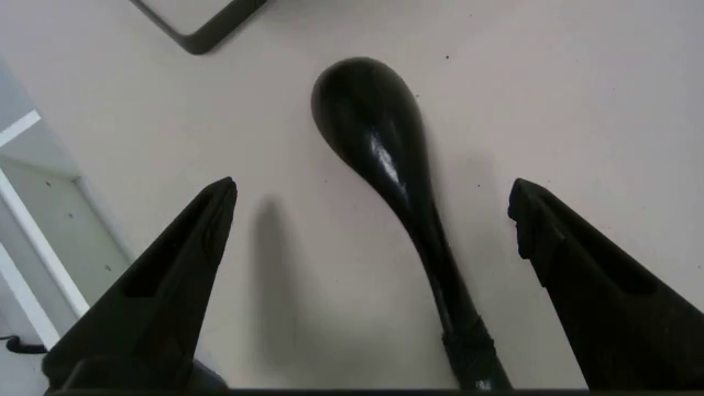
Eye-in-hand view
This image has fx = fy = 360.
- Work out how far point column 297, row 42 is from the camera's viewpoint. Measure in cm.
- 16.6 cm.
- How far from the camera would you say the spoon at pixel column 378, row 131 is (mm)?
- 128 mm.
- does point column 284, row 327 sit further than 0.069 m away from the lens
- Yep.
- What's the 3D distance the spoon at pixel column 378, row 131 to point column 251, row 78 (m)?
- 0.072 m.
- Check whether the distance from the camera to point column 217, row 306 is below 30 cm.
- Yep.
